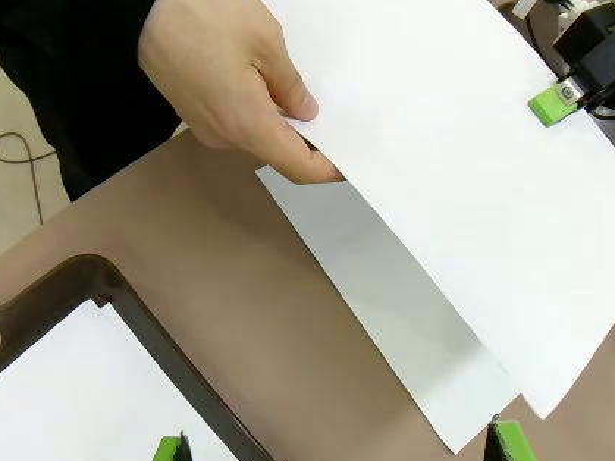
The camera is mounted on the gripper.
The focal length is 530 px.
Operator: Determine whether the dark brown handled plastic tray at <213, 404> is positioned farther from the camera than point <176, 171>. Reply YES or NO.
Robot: NO
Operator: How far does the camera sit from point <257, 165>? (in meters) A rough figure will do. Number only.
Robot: 0.46
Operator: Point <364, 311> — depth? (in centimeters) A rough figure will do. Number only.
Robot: 43
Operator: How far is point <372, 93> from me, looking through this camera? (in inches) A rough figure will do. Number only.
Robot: 12
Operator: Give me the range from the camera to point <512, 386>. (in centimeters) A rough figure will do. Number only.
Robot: 44
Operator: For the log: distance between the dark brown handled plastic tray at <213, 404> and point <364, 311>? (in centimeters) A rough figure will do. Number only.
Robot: 15
